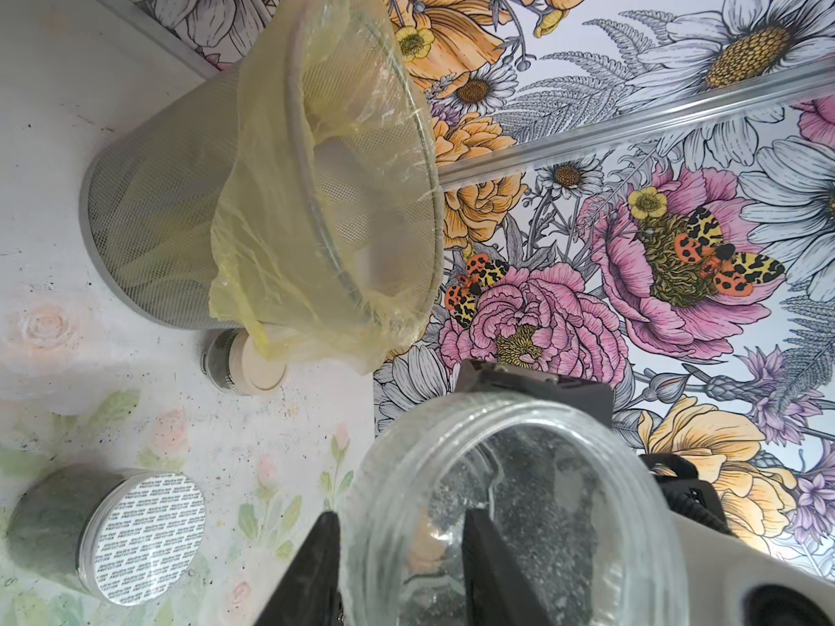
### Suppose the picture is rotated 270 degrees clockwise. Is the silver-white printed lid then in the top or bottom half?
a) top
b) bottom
b

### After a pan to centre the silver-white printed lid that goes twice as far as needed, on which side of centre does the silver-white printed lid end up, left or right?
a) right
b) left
a

